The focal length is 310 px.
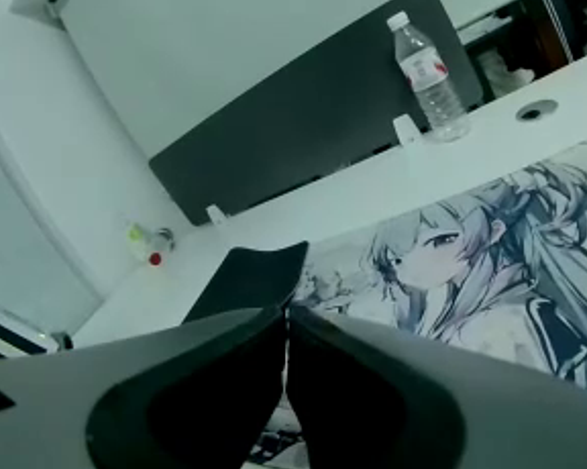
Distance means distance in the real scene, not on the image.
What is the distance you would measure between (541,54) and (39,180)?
1533 mm

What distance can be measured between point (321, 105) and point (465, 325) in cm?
47.3

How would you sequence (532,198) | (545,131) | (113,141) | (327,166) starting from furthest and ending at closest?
(113,141), (327,166), (545,131), (532,198)

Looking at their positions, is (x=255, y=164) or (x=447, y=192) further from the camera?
(x=255, y=164)

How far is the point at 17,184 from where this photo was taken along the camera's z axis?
0.712 m

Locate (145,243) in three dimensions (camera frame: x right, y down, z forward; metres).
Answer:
(-0.453, 0.043, 0.917)

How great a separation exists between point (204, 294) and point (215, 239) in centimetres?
28.6

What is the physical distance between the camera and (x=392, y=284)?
1.043 feet

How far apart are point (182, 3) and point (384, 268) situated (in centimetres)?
83.7

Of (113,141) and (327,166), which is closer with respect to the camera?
(327,166)

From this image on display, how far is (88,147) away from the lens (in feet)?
2.894

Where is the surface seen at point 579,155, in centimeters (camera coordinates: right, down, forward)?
(31.6, -6.5, 26.0)

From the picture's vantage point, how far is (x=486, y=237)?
28.3 centimetres

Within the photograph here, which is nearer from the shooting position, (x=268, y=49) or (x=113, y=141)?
(x=268, y=49)

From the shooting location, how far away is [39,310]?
28.67 inches

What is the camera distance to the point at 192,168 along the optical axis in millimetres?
758

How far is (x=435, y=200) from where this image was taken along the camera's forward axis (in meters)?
0.380

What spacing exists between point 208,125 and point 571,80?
726 mm

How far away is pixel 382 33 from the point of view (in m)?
0.447

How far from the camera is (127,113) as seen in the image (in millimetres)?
926

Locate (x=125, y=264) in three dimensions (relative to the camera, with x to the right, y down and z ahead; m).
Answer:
(-0.527, 0.113, 0.930)

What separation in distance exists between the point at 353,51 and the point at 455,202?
0.331 m

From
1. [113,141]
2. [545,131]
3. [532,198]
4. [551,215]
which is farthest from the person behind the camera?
[113,141]
